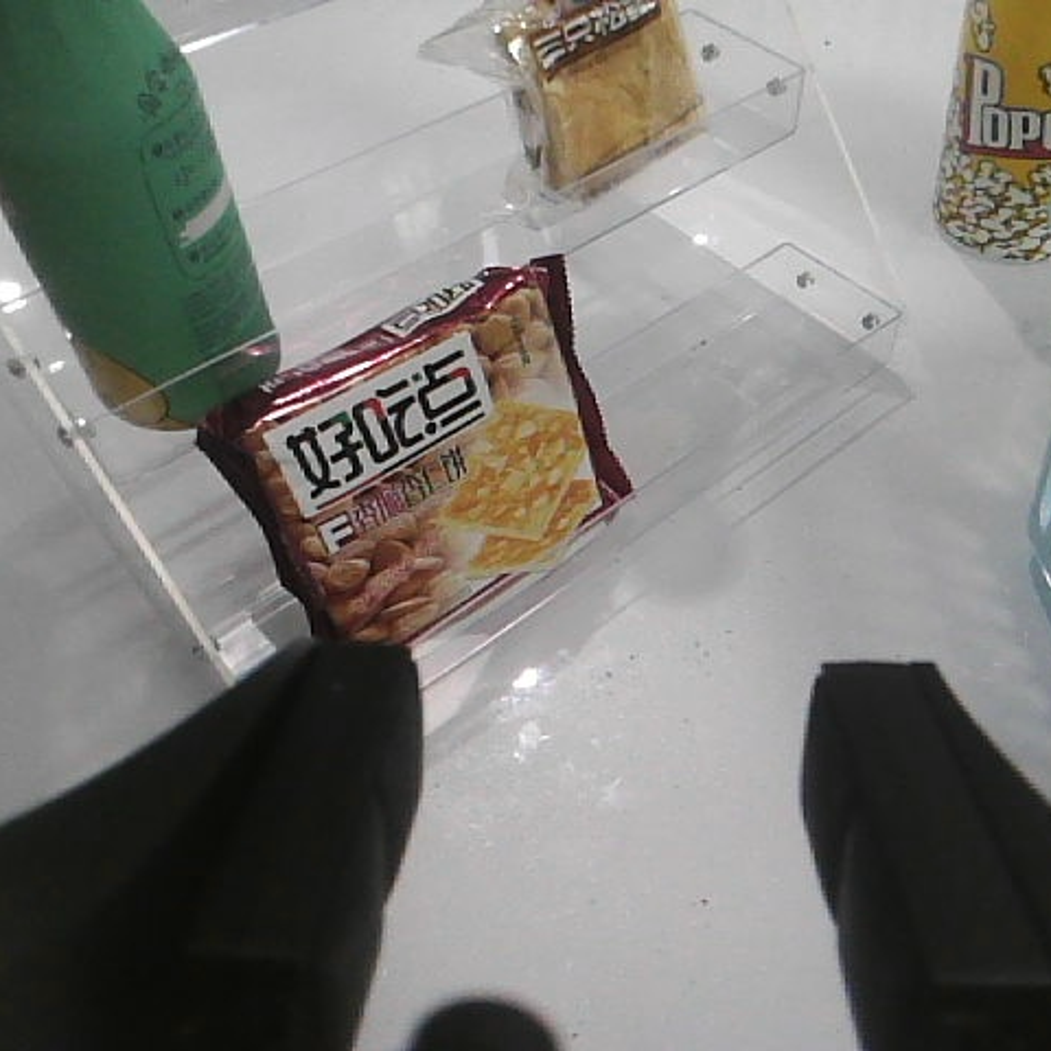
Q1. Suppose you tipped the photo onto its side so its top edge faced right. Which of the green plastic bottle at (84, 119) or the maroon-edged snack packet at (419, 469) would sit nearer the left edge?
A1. the maroon-edged snack packet

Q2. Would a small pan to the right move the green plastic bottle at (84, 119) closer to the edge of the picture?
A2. yes

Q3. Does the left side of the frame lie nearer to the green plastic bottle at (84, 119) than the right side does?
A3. yes

